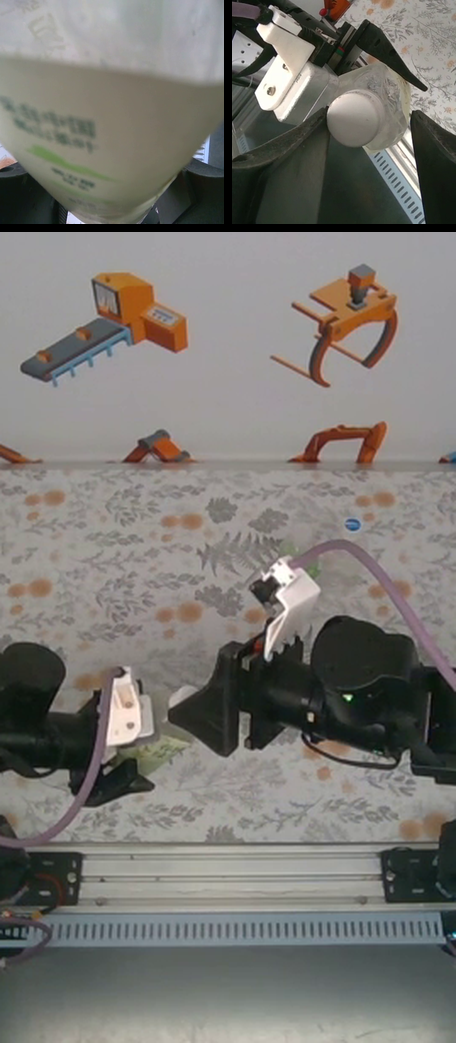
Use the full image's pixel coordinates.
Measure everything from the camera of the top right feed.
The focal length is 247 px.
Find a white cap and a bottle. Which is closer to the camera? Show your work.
White cap: at (352, 119), depth ≈ 12.9 cm
Bottle: at (388, 97), depth ≈ 16.6 cm
Compare the depths: 12.9 < 16.6
Answer: white cap
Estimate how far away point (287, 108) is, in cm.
14.9
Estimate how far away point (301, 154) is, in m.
0.09
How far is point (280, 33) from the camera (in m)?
0.13
